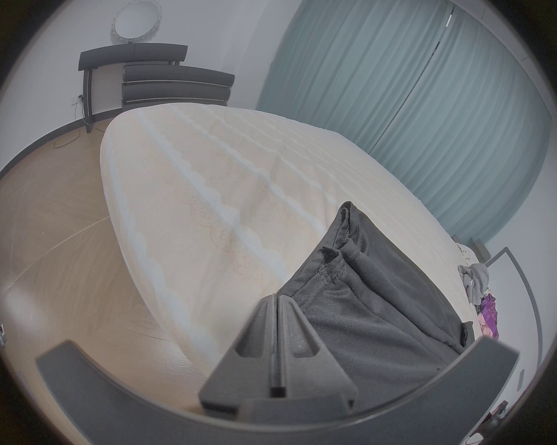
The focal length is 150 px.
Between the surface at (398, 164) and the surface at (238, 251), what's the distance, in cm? Roughly 169.4 cm.
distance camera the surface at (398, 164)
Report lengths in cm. Roughly 115.4 cm.
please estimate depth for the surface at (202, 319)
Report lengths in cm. Roughly 7.8 cm.
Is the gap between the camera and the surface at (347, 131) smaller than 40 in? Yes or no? No.
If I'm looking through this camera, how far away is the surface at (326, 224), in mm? Roughly 179 mm.
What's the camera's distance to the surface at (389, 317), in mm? Roughly 117 mm.
